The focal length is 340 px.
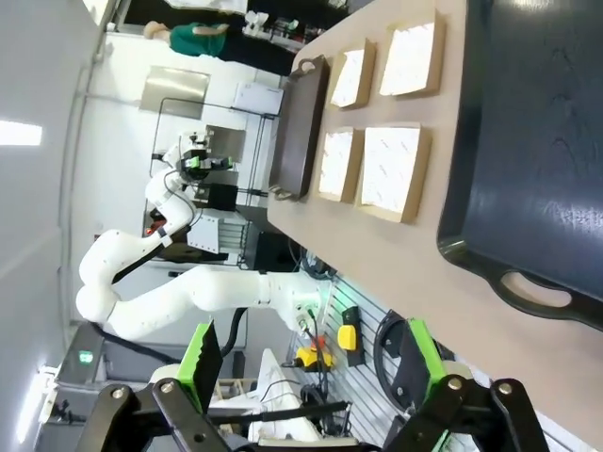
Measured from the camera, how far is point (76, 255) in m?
3.61

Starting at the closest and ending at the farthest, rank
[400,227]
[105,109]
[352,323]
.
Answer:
[400,227], [352,323], [105,109]

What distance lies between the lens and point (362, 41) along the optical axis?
23.94 inches

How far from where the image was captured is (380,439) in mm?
676

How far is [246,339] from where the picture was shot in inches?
177.07

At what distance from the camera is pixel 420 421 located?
8.3 cm

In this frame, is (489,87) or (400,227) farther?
(400,227)

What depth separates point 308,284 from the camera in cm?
102.3

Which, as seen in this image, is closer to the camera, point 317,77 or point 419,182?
point 419,182

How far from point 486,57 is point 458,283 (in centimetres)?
29.1

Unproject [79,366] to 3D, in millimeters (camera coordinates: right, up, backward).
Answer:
(-2620, -1564, -3205)

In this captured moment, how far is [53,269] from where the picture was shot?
9.852 ft

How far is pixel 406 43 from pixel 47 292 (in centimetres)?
380.7

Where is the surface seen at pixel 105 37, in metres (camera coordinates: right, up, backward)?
(-2.453, 2.441, -3.242)

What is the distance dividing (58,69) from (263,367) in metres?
3.21

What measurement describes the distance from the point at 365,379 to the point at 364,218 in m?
0.41

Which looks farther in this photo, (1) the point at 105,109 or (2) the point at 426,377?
(1) the point at 105,109

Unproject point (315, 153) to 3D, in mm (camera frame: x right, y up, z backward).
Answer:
(31, 196, -825)

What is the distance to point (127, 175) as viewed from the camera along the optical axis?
370.1 cm

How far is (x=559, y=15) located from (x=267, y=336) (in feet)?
12.52

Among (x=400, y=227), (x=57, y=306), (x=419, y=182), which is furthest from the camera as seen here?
(x=57, y=306)

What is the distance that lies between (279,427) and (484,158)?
1066mm

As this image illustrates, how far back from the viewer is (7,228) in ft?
6.40
